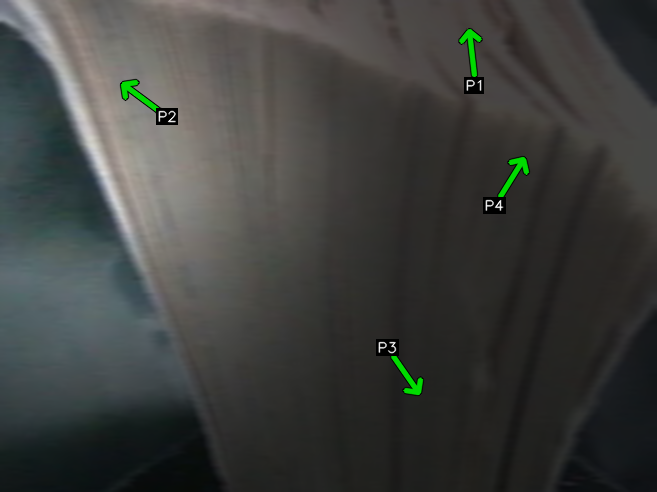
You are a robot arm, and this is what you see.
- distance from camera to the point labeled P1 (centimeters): 7.1
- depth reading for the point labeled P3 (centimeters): 7.4
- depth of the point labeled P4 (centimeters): 6.5
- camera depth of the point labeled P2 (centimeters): 7.1
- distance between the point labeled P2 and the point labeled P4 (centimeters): 3.0
